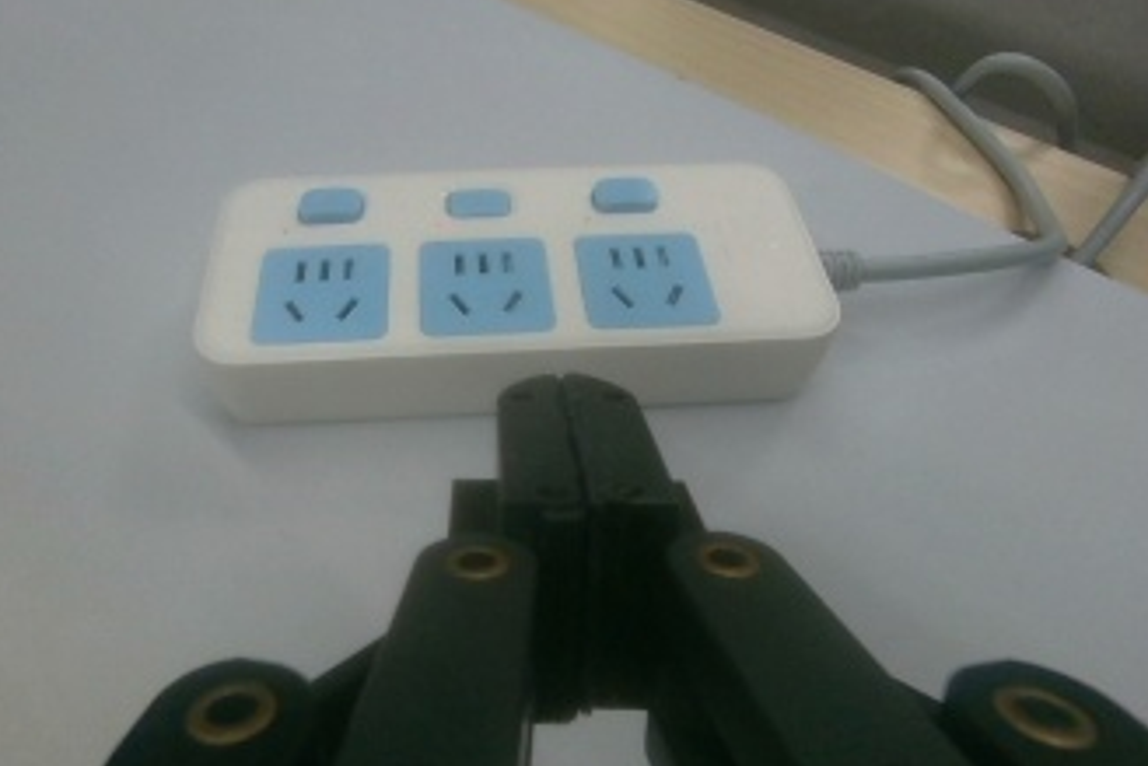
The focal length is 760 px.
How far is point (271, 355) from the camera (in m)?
0.19
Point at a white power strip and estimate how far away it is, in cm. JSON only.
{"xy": [407, 292], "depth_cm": 19.8}
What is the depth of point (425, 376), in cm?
19.3
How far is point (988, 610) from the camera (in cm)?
18.0
